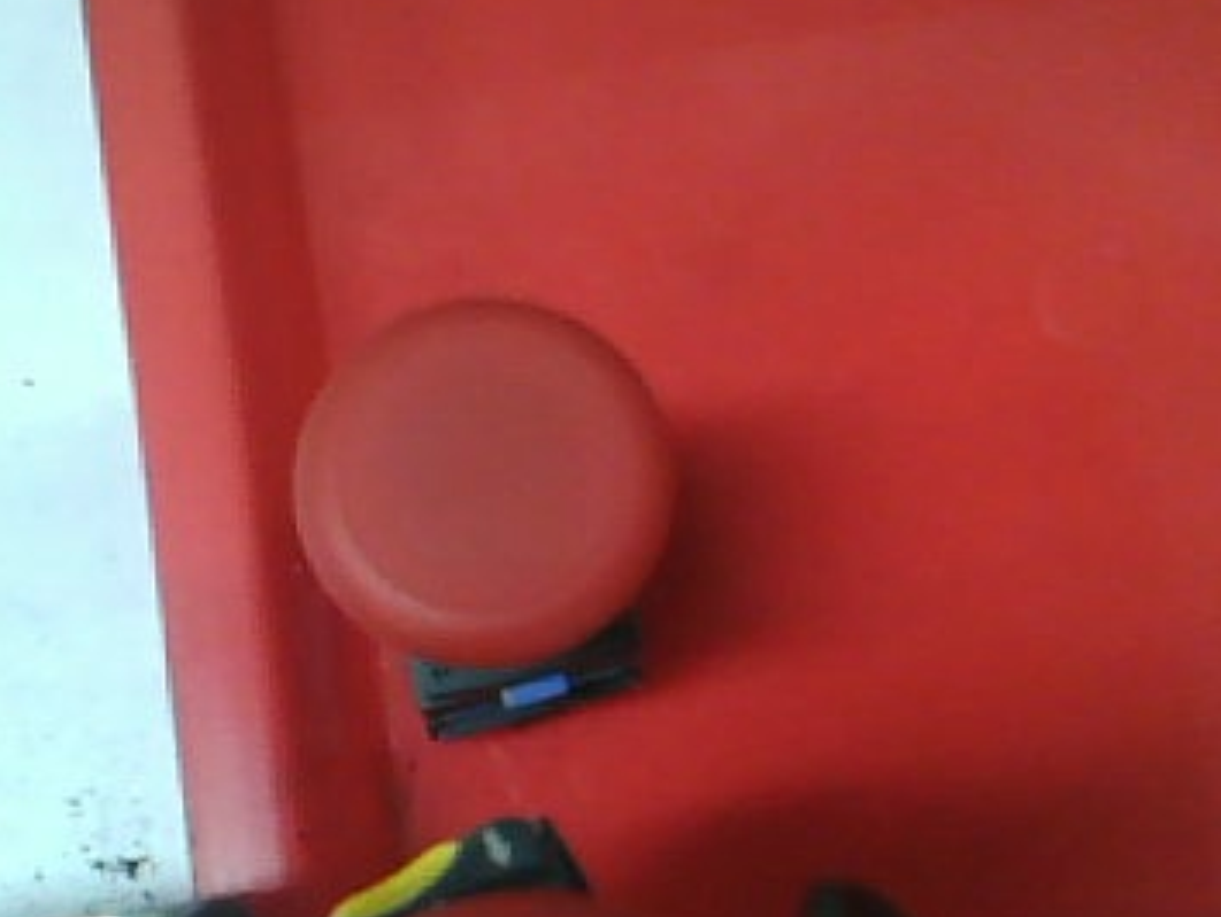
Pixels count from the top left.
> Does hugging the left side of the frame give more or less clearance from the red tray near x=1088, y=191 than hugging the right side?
more
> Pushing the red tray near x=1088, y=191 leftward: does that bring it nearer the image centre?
yes
